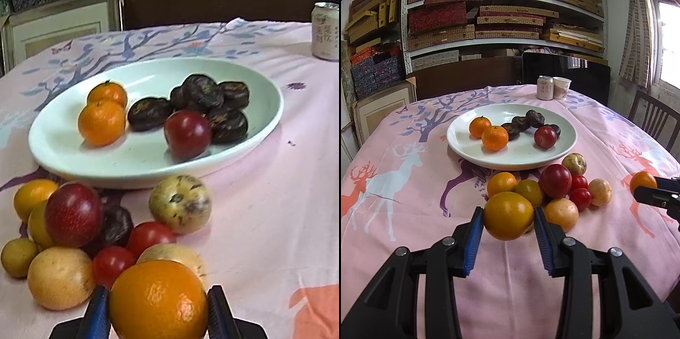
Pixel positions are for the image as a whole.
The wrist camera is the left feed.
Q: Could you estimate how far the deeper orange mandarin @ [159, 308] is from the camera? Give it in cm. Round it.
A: The deeper orange mandarin @ [159, 308] sits about 10 centimetres away.
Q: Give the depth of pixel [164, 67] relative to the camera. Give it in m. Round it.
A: 0.43 metres from the camera.
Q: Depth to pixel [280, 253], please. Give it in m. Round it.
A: Maybe 0.20 metres.
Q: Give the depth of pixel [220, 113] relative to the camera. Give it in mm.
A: 302 millimetres, roughly.
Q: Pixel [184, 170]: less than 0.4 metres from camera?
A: Yes.
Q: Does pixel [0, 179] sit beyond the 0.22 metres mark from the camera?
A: Yes.
